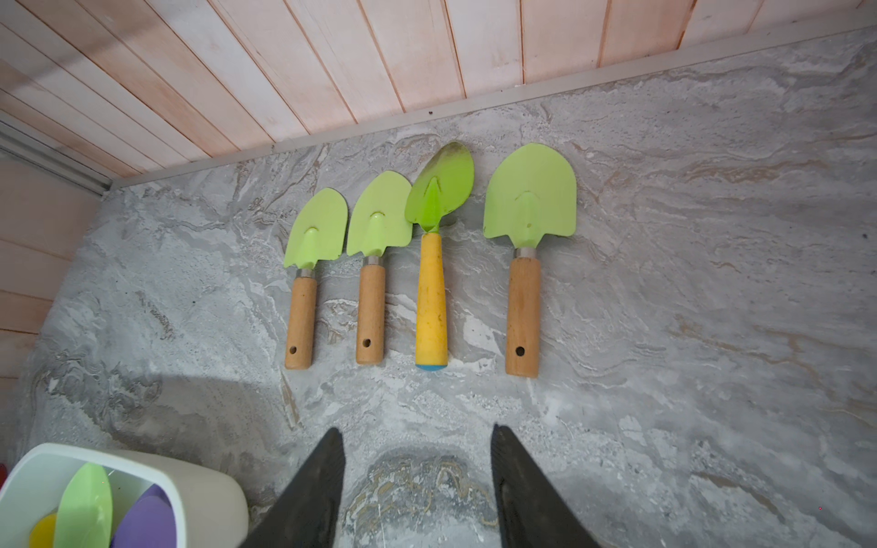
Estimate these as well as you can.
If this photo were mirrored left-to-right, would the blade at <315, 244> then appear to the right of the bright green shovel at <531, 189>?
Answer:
Yes
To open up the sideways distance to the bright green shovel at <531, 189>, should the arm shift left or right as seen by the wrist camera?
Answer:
Left
